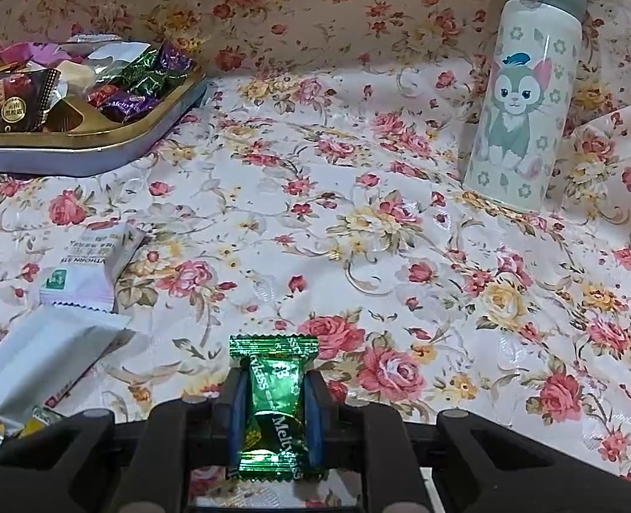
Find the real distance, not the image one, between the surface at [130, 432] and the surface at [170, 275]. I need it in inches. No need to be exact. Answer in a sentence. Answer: That's roughly 5 inches.
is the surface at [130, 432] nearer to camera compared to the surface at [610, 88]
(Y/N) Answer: Y
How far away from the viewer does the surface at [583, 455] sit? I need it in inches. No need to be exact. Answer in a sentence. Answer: The camera is 6 inches from the surface at [583, 455].
